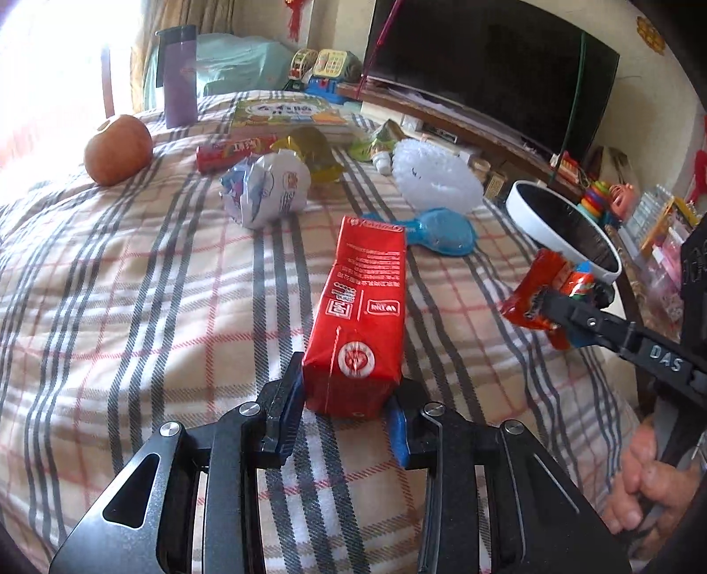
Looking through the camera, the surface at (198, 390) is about 0.11 meters away.
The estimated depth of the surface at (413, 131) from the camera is 1.09 meters.
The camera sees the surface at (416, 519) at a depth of 0.08 meters.
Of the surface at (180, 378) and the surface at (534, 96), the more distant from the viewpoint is the surface at (534, 96).
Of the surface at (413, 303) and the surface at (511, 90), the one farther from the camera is the surface at (511, 90).
